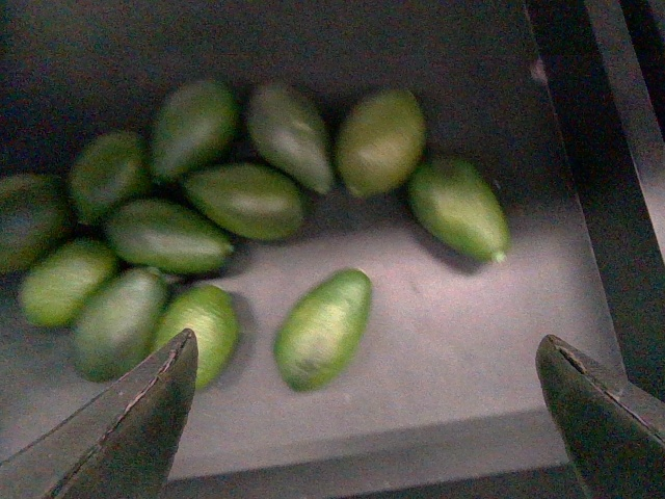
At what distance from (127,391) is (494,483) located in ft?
1.06

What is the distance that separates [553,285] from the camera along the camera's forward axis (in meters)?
0.34

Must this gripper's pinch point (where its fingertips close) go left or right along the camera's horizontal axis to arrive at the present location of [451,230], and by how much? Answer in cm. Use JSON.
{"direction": "right", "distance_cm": 8.0}

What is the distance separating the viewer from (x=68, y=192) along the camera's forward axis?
1.098 ft

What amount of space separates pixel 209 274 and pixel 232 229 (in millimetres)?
54

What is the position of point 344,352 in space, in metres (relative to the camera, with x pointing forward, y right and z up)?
(0.290, 0.008, -0.069)

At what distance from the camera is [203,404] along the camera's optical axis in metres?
0.33

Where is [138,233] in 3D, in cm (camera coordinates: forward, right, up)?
(30.8, -14.5, 1.6)

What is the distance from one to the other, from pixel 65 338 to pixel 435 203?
31.7 centimetres

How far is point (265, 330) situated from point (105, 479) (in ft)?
0.91

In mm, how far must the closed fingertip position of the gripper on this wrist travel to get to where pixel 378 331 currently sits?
242

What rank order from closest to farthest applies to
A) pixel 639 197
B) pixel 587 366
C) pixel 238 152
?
pixel 587 366 → pixel 639 197 → pixel 238 152

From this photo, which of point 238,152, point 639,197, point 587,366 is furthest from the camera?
point 238,152

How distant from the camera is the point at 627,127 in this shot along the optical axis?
29.0 centimetres

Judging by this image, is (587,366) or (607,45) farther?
(607,45)

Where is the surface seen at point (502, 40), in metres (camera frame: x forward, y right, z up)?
(0.378, 0.156, 0.198)

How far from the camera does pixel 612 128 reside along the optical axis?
11.82 inches

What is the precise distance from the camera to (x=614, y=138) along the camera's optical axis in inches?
11.78

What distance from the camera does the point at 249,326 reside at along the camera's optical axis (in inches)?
13.44

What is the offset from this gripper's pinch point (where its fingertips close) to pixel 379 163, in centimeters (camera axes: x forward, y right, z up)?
(20.6, 2.7, 9.0)

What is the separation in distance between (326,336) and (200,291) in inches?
4.01

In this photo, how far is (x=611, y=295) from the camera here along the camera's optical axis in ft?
1.08

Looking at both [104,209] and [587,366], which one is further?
[104,209]

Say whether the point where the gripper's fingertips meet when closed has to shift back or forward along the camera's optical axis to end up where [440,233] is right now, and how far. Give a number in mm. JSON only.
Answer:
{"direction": "forward", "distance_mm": 214}

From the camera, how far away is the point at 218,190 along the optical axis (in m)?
0.32

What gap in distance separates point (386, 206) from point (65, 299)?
0.26m
